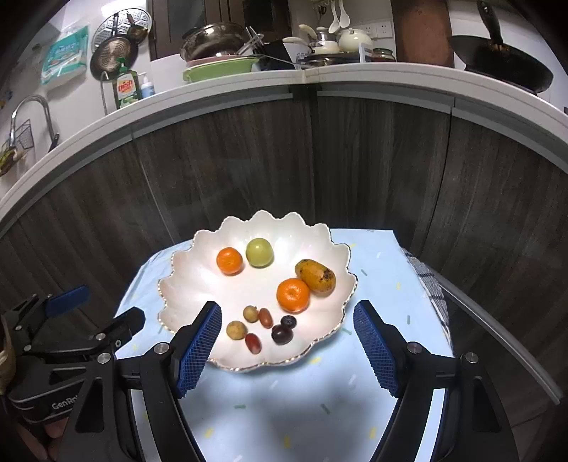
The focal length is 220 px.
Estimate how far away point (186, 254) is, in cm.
34.1
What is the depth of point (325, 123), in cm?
48.3
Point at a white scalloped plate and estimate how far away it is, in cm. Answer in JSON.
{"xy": [196, 281], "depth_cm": 34.1}
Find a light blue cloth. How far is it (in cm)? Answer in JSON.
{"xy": [322, 408], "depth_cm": 19.8}
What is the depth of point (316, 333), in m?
0.246
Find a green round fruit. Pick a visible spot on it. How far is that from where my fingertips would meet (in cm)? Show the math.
Where the fingertips would meet: pixel (289, 305), depth ≈ 12.9 cm
Green round fruit: pixel (259, 252), depth ≈ 35.7 cm
Forward = object depth - fingertip depth = 35.7 - 12.9 = 22.8 cm
Right of the fingertips ≈ -4.7 cm
Down from the fingertips ≈ -2.4 cm
Straight-line distance = √(forward² + right² + down²) = √(22.8² + (-4.7)² + (-2.4)²) = 23.4 cm
